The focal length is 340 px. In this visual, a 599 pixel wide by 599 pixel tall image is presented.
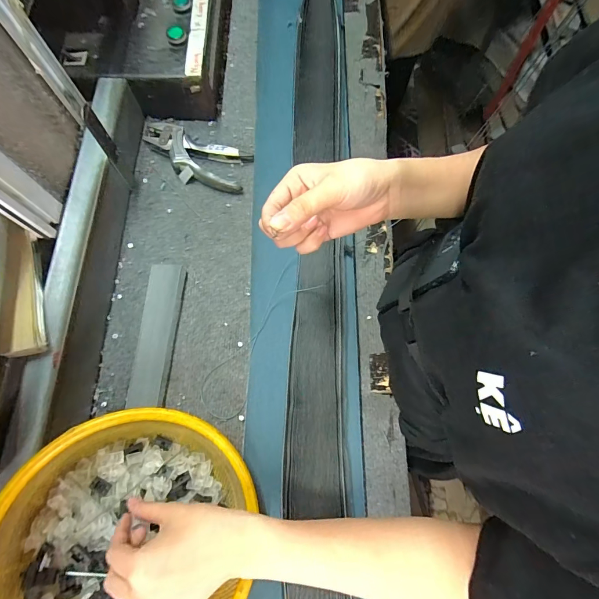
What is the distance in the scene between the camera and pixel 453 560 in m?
0.293

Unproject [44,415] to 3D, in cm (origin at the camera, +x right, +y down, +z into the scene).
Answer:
(-27.2, 12.4, 36.6)

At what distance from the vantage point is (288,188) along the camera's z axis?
0.292 meters

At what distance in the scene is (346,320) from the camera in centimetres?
45.8

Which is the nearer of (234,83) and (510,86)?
(234,83)

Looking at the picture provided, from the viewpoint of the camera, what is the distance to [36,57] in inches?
15.79

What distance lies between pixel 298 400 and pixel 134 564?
0.678ft

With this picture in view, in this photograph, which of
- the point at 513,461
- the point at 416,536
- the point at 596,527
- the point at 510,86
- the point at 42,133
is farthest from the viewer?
the point at 510,86

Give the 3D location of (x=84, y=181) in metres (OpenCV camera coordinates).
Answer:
(-0.287, -0.157, 0.458)

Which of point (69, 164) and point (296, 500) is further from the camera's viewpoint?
point (69, 164)

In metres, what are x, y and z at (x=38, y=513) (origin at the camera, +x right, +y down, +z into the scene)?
(-0.260, 0.213, 0.342)

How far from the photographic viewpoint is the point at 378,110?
0.600 metres

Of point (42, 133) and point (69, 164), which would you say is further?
point (69, 164)

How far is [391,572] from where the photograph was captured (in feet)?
0.982

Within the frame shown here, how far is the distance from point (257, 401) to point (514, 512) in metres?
0.276

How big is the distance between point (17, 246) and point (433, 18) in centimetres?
117.7

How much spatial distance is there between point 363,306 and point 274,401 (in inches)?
6.95

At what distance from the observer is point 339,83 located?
582 millimetres

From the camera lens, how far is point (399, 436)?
0.431 m

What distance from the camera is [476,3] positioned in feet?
4.109

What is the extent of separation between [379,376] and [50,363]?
389 mm

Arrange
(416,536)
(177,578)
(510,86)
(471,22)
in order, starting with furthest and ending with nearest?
(471,22), (510,86), (416,536), (177,578)

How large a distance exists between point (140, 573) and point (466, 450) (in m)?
0.276
